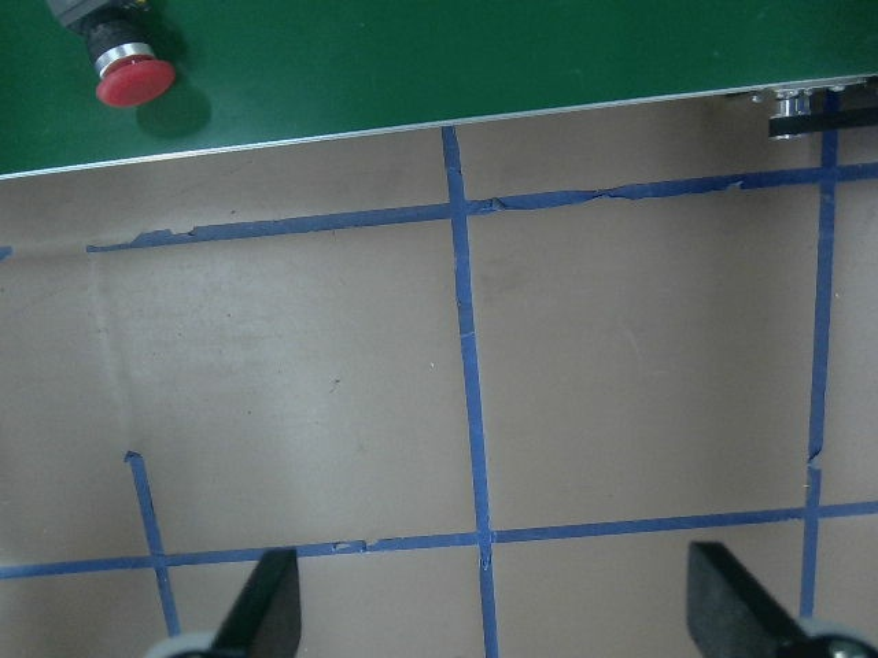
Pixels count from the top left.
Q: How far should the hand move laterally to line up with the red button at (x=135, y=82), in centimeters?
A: 16.6 centimeters left
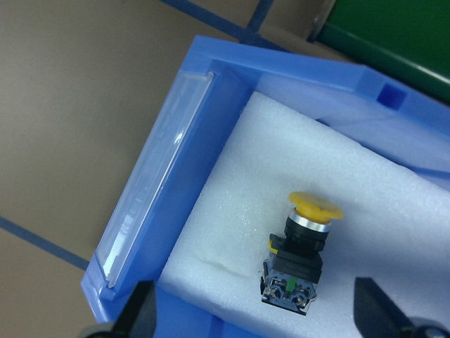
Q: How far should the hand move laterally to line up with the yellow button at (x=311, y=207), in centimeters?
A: 4.3 centimeters right
